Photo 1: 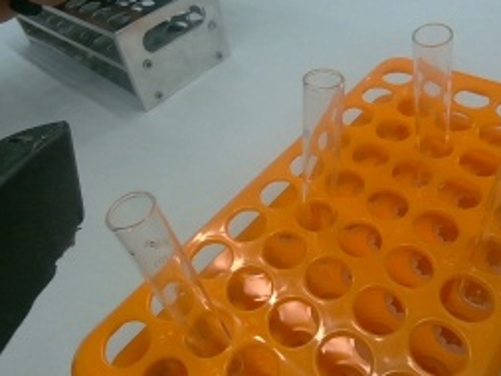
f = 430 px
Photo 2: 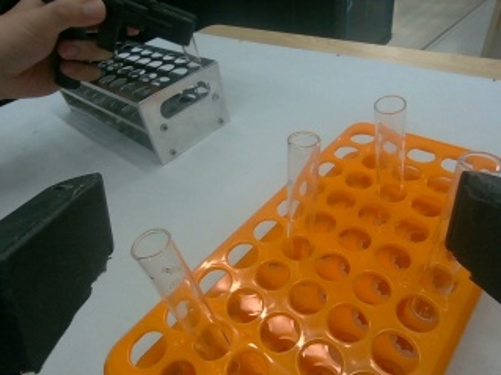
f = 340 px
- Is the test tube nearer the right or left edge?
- Left.
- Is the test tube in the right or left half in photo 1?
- Left.
